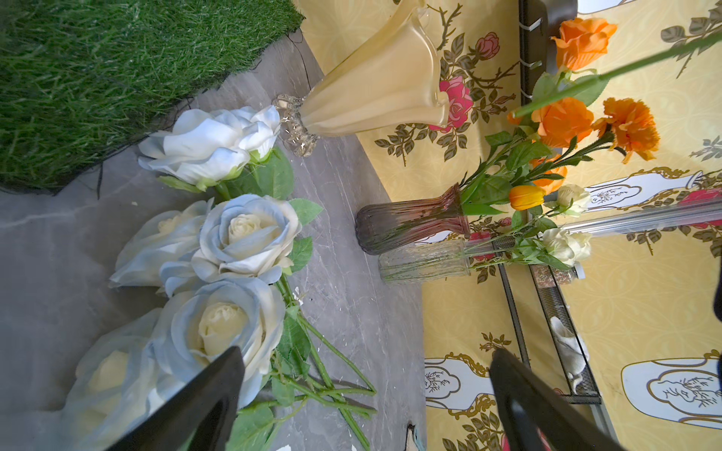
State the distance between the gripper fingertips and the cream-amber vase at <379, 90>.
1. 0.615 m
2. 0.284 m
2.
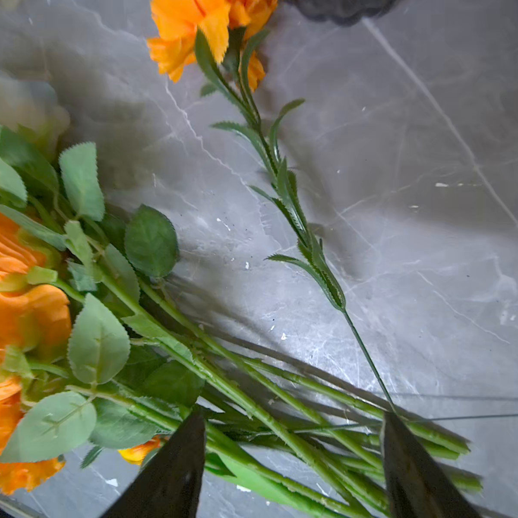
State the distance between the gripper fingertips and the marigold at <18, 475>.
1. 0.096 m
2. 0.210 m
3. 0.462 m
2.
